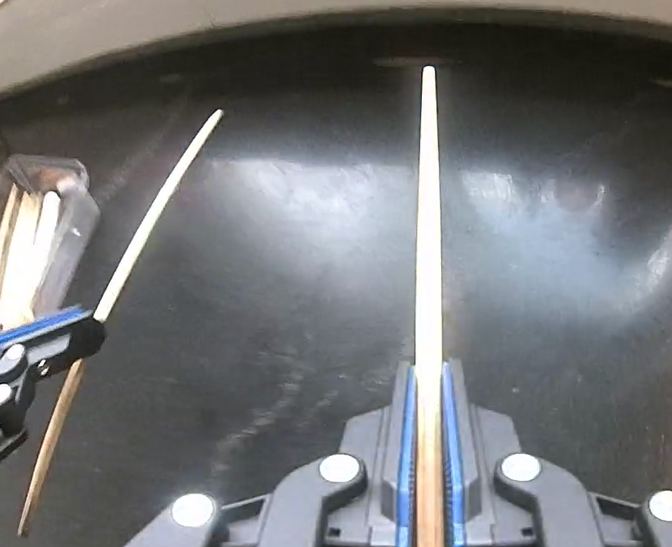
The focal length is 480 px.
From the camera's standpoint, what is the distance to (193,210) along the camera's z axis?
0.343 m

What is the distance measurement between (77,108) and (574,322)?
1.886 ft

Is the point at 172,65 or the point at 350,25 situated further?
the point at 172,65

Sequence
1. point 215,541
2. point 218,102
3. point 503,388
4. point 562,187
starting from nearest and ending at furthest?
point 215,541, point 503,388, point 562,187, point 218,102

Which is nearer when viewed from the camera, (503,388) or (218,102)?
(503,388)

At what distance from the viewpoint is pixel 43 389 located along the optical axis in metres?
0.334

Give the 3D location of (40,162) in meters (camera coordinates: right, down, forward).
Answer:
(-0.303, -0.106, 0.400)

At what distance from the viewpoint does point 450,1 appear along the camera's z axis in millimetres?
288

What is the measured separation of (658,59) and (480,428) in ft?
0.990

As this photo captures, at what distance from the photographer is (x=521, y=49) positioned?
0.947 feet

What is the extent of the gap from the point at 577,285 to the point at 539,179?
7.1 cm

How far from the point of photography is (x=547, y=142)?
0.266 m

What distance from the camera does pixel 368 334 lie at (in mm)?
257

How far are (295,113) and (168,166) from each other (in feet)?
0.390

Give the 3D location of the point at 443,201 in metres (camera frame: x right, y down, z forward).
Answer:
(0.063, -0.043, 0.274)

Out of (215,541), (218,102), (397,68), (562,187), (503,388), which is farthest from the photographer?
(218,102)

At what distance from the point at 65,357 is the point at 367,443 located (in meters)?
0.130

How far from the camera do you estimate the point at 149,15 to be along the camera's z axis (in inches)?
14.88

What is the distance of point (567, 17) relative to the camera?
25.7cm

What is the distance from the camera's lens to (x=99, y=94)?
0.488 meters

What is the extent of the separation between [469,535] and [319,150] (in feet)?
0.951

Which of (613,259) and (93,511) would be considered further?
(93,511)

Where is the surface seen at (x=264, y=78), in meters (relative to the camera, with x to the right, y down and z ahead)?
(-0.066, -0.164, 0.380)
